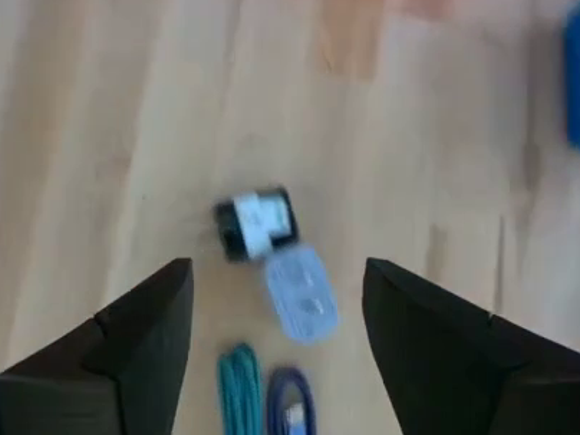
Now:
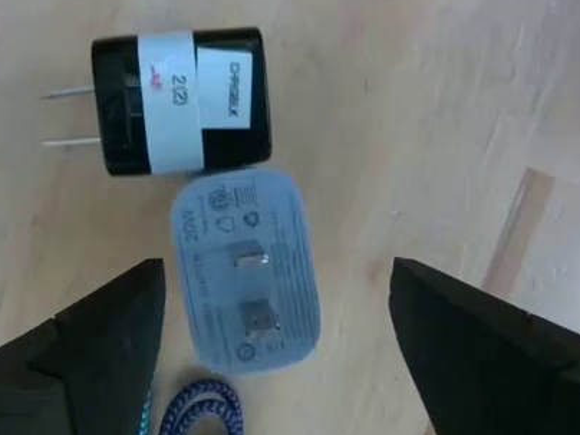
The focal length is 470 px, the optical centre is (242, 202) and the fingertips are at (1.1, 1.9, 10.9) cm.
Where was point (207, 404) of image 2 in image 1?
[289, 379]
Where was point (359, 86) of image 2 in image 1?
[334, 198]
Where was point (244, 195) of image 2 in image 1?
[294, 261]
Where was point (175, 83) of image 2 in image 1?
[253, 216]
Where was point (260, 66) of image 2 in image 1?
[288, 202]
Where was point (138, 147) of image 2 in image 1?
[242, 247]
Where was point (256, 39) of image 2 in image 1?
[283, 190]
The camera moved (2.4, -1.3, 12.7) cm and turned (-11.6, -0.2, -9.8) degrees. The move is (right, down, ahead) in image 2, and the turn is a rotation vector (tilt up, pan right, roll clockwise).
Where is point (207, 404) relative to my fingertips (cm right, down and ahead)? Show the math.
In image 1: (289, 379)
Lens distortion: small
Without the rotation = (289, 379) rotated by (11.6, 0.2, 9.8) degrees = (267, 282)
Shift in y = 282 - 404 = -122 px
Pixels from centre = 282 - 202 = 80 px
Depth = (focal length * move down - pixels from centre * move ahead) / shift = (470 * (-1.3) - 80 * 12.7) / (-122) = (-611 - 1016) / (-122) = -1627 / (-122) = 13.3 cm
Right of the camera = (x - centre x) * depth / focal length = (207 - 242) * 13.3 / 470 = -1.0 cm
Down from the camera = (y - centre y) * depth / focal length = (404 - 202) * 13.3 / 470 = 5.7 cm
From the fingertips = (right, down, depth) - fingertips = (-1.0, 5.7, 13.3) - (1.1, 1.9, 10.9) = (-2.1, 3.8, 2.4) cm
Between the fingers? no
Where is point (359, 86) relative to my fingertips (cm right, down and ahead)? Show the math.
In image 1: (334, 198)
Lens distortion: small
Without the rotation = (334, 198) rotated by (11.6, 0.2, 9.8) degrees = (345, 118)
Shift in y = 118 - 86 = 32 px
Pixels from centre = 118 - 202 = -84 px
Depth = (focal length * move down - pixels from centre * move ahead) / shift = (470 * (-1.3) - (-84) * 12.7) / 32 = (-611 - (-1066.8)) / 32 = 455.8 / 32 = 14.2 cm
Right of the camera = (x - centre x) * depth / focal length = (359 - 242) * 14.2 / 470 = 3.5 cm
Down from the camera = (y - centre y) * depth / focal length = (86 - 202) * 14.2 / 470 = -3.5 cm
From the fingertips = (right, down, depth) - fingertips = (3.5, -3.5, 14.2) - (1.1, 1.9, 10.9) = (2.4, -5.4, 3.3) cm
Between the fingers? no
